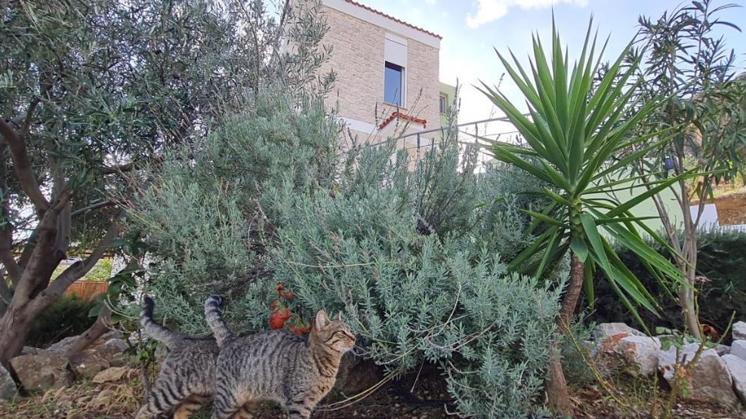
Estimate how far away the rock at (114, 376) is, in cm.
366.0
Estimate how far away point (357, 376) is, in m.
2.67
